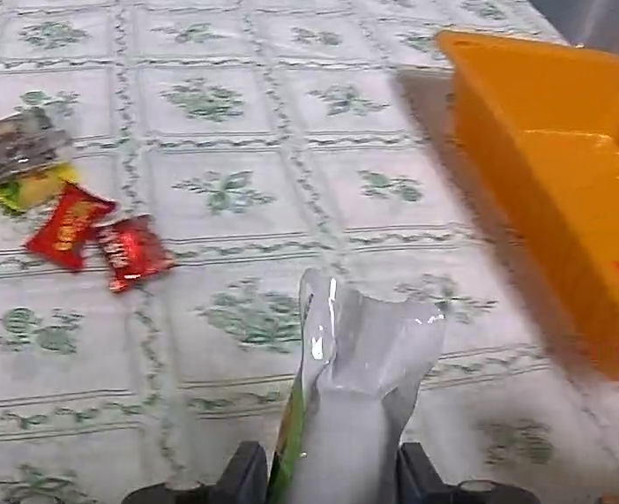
How far back from the lens is the point at x=216, y=440, in cm? Answer in JSON. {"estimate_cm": 25.8}
What distance separates the floral tablecloth seen at x=175, y=31 from the camera, in cm? Answer in JSON. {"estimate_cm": 47.1}
In the actual world, the silvery-white snack packet seen at x=354, y=410 is how far from the yellow-green candy seen at x=29, y=191, in cm? Answer in JSON. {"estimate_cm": 24.1}
What's the camera's distance to the tray seen at x=534, y=199, in cm? Answer in JSON. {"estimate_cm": 35.1}
Depth to the yellow-green candy seen at x=29, y=191, please. Measure in cm. Answer in JSON. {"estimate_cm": 31.9}
